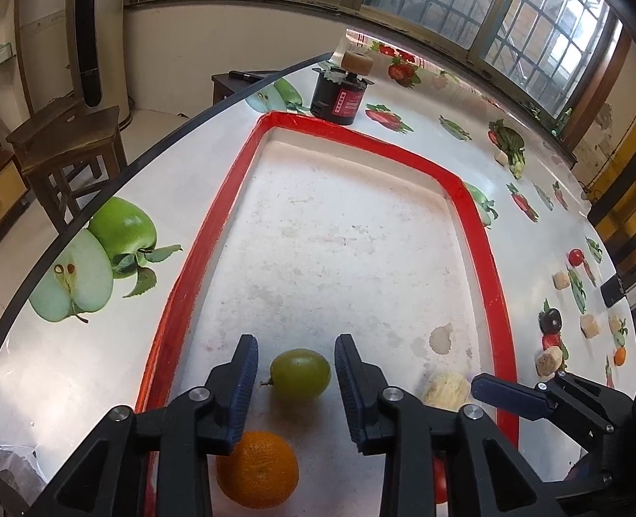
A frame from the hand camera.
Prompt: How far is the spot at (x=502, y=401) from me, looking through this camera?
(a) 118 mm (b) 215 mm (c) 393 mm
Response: a

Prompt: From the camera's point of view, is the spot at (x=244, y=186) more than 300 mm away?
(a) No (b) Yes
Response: a

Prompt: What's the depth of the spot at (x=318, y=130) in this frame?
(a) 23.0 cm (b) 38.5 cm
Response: a

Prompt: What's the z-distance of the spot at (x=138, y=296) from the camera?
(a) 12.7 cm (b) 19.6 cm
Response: a

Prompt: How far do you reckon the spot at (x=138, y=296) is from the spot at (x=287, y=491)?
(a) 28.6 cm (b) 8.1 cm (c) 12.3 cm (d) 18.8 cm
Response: c

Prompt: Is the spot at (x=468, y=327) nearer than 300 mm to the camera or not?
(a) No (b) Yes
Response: b

